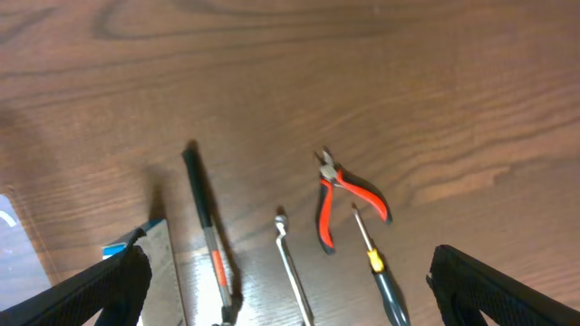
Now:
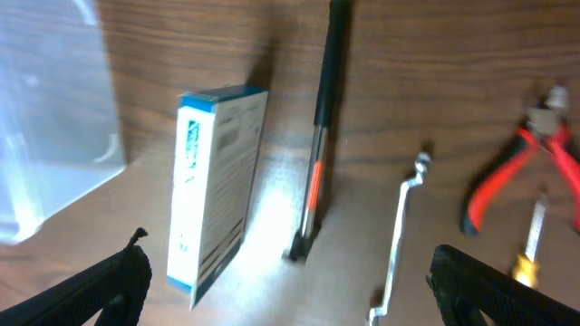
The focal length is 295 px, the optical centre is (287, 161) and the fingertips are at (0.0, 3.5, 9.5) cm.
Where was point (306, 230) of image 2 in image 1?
[227, 302]
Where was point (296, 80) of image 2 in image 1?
[182, 204]
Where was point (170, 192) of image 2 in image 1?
out of view
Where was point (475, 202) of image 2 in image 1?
[322, 231]
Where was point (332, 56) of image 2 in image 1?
[195, 182]
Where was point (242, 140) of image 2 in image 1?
[157, 260]
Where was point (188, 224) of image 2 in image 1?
out of view
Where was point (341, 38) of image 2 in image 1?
[197, 170]
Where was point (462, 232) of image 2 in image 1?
[327, 253]
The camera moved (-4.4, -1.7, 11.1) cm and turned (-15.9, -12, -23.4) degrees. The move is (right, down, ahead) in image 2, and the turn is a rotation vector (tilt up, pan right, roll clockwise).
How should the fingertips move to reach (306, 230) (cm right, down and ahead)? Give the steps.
In image 1: (227, 302)
Lens distortion: small
Corrected for the turn = (227, 302) rotated by (15.9, 12, 23.4) degrees = (261, 191)
Disparity in x = 261 − 306 = -45 px
Pixels from centre = 261 − 287 = -26 px
Depth = (focal length × move right − pixels from centre × move ahead) / disparity = (295 × (-4.4) − (-26) × 11.1) / (-45) = (-1298 − (-288.6)) / (-45) = -1009.4 / (-45) = 22.4 cm
Right of the camera = (x − centre x) × depth / focal length = (306 − 287) × 22.4 / 295 = 1.4 cm
Down from the camera = (y − centre y) × depth / focal length = (230 − 161) × 22.4 / 295 = 5.2 cm
From the fingertips = (right, down, depth) − fingertips = (1.4, 5.2, 22.4) − (0.0, 3.5, 9.5) = (1.4, 1.7, 12.9) cm
Between the fingers? no
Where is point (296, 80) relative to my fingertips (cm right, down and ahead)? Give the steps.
In image 1: (182, 204)
Lens distortion: small
Corrected for the turn = (182, 204) rotated by (15.9, 12, 23.4) degrees = (254, 92)
Disparity in x = 254 − 296 = -42 px
Pixels from centre = 254 − 287 = -33 px
Depth = (focal length × move right − pixels from centre × move ahead) / disparity = (295 × (-4.4) − (-33) × 11.1) / (-42) = (-1298 − (-366.3)) / (-42) = -931.7 / (-42) = 22.2 cm
Right of the camera = (x − centre x) × depth / focal length = (296 − 287) × 22.2 / 295 = 0.7 cm
Down from the camera = (y − centre y) × depth / focal length = (80 − 161) × 22.2 / 295 = -6.1 cm
From the fingertips = (right, down, depth) − fingertips = (0.7, -6.1, 22.2) − (0.0, 3.5, 9.5) = (0.7, -9.6, 12.7) cm
Between the fingers? no
